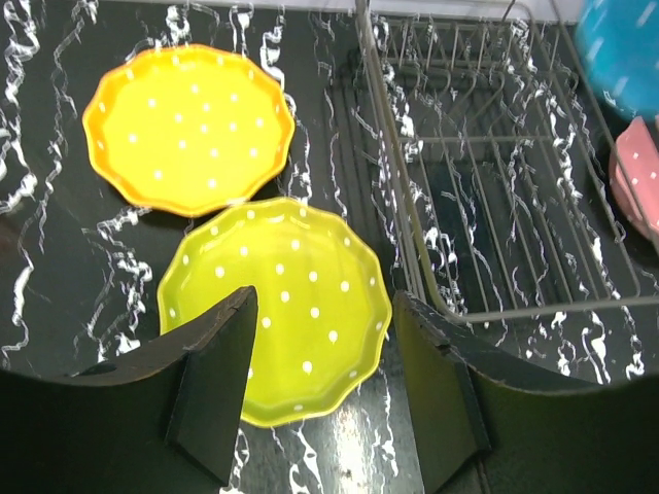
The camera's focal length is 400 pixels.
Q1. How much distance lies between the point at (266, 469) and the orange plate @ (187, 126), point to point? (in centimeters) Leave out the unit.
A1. 32.7

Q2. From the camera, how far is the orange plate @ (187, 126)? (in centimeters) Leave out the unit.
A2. 40.4

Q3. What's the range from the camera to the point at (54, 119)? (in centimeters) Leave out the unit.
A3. 39.3

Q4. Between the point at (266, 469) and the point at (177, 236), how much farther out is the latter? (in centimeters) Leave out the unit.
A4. 5.5

